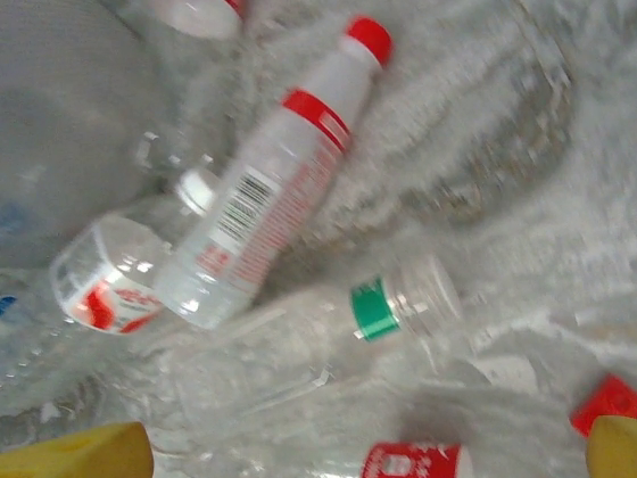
For the red-capped bottle at (284, 172) to get to the green-capped bottle at (380, 310), it must be dragged across the image to the right.
In image terms, the vertical direction the green-capped bottle at (380, 310) must move to reach the red-capped bottle at (284, 172) is up.
